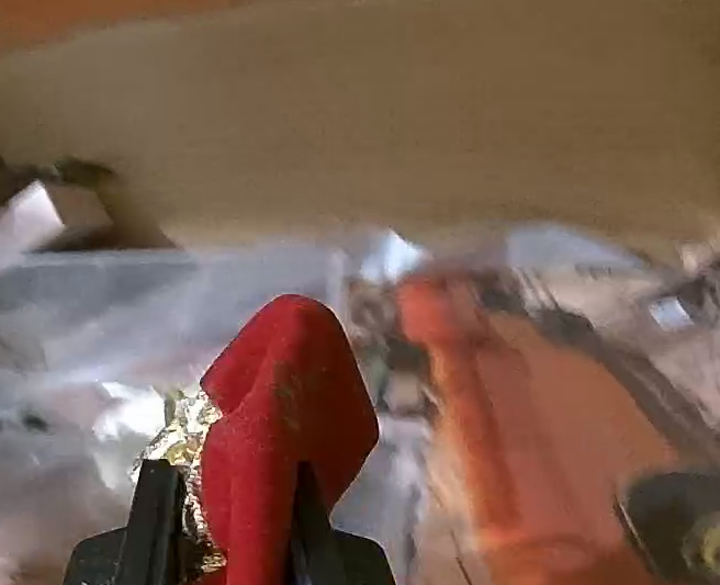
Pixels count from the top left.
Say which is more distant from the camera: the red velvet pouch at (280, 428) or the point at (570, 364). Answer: the point at (570, 364)
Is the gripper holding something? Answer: Yes, there is something held between its jaws.
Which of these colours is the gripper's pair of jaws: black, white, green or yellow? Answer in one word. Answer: Black
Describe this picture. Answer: A gripper holds a soft red item with some shiny gold material beside it, above a blurry clutter of clear plastic and orange things in front of a plain brown surface.
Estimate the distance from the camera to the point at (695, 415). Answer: roughly 31.7 centimetres
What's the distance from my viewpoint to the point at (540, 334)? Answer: roughly 41.2 centimetres
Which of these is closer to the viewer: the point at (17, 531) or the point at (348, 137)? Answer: the point at (17, 531)
